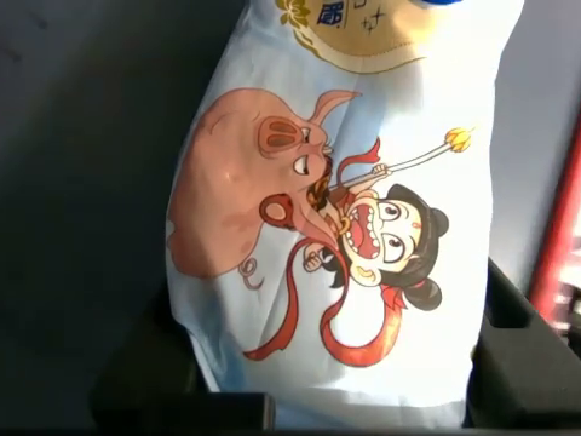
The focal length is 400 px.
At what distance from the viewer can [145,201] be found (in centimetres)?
21.5

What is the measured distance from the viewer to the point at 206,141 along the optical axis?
87mm

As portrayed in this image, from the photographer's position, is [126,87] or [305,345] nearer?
[305,345]

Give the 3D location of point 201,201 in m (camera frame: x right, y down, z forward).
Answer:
(-0.019, -0.003, 0.084)

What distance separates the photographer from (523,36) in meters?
0.226

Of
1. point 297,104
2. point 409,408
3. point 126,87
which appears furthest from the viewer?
point 126,87

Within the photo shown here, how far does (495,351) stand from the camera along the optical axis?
7.4cm

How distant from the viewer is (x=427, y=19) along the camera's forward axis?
8.5cm

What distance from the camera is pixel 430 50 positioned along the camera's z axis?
0.280 ft

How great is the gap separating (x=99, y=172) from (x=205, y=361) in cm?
17.7

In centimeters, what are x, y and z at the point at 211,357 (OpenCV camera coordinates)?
(-1.6, 2.7, 7.7)

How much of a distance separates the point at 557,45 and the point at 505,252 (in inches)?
5.07

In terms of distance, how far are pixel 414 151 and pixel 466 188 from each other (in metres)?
0.013

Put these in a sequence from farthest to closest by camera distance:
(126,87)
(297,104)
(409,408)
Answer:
(126,87) → (297,104) → (409,408)

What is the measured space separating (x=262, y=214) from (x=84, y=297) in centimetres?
16.1

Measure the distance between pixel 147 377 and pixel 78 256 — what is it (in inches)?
6.25

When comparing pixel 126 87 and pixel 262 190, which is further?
pixel 126 87

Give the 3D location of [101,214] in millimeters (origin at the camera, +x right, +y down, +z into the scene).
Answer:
(-102, -2, 213)

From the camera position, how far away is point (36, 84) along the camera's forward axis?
22.6 centimetres

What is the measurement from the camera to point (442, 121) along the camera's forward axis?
0.082 m

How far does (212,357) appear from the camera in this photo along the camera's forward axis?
7.7cm

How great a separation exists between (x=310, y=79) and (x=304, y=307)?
51 millimetres

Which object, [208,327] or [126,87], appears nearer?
[208,327]
